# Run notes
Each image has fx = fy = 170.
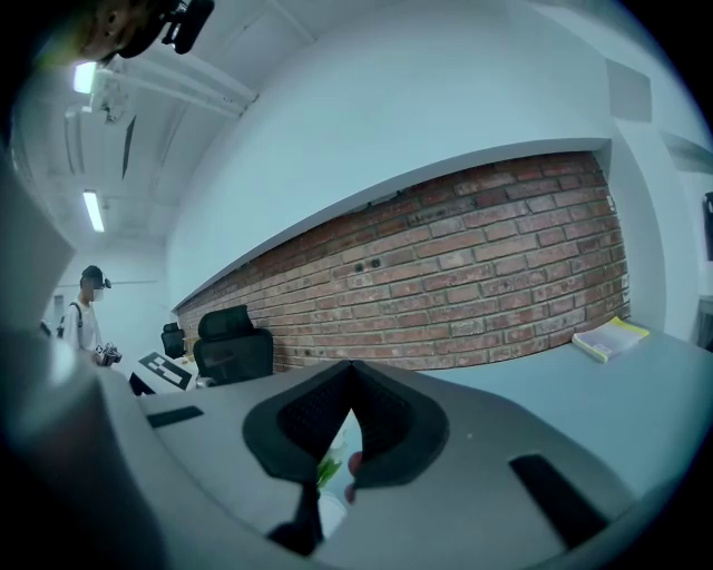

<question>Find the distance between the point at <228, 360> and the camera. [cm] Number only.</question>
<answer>75.7</answer>
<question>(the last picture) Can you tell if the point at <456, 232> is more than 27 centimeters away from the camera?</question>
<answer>Yes.</answer>
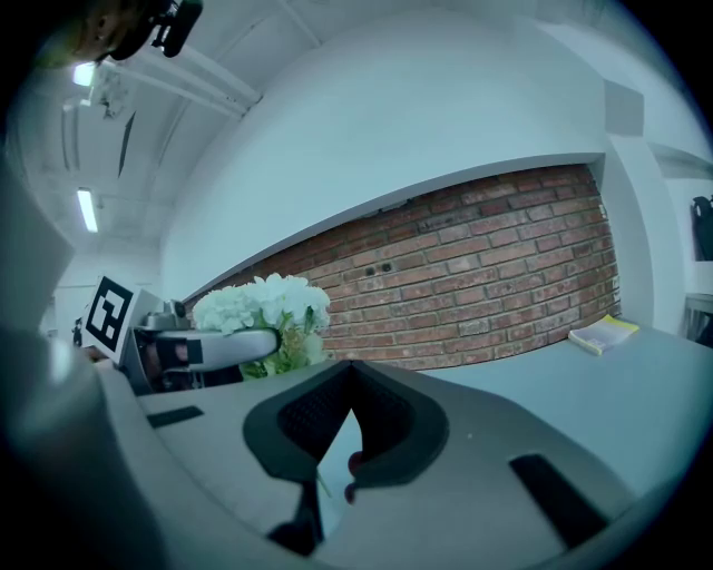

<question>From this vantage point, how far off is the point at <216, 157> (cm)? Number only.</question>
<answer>110.9</answer>
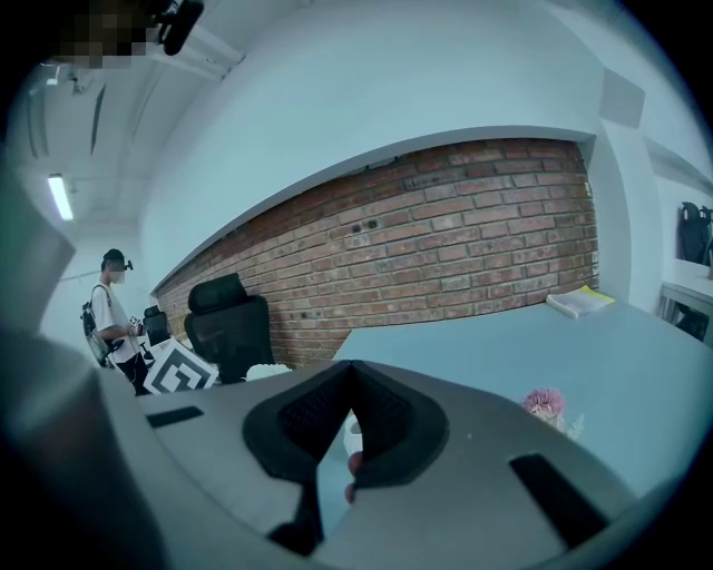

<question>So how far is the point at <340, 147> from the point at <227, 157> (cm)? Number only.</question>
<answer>72.5</answer>
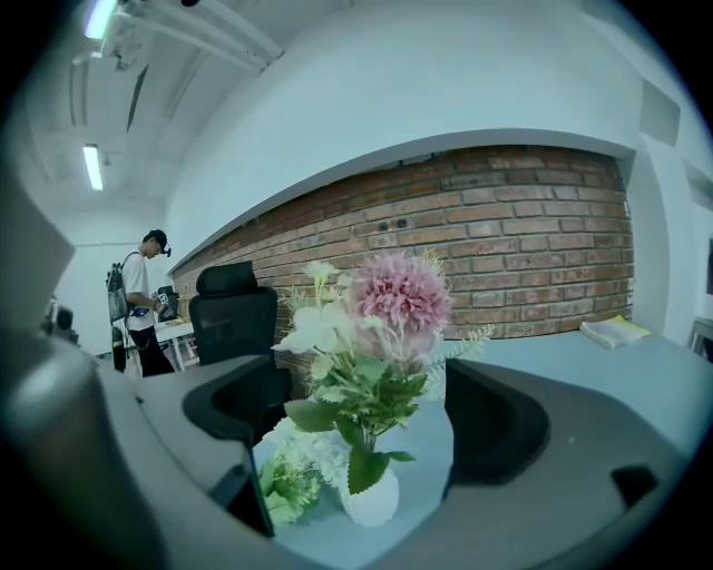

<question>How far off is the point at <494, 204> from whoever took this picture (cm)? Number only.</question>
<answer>44.6</answer>
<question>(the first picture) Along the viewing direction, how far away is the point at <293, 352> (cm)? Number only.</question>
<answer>88.1</answer>
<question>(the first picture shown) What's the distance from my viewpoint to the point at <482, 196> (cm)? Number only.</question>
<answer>46.1</answer>
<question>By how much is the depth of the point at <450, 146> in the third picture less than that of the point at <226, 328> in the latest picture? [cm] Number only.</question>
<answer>23.4</answer>
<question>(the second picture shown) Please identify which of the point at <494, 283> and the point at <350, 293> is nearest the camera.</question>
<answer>point at <494, 283></answer>
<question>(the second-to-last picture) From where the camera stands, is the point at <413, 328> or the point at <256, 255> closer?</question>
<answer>point at <413, 328></answer>
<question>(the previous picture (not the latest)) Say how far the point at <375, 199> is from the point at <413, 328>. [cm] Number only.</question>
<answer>54.7</answer>
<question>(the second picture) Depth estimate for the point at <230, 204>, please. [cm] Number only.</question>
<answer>93.1</answer>
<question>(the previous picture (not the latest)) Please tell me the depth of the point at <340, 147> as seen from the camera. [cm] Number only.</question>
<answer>50.6</answer>
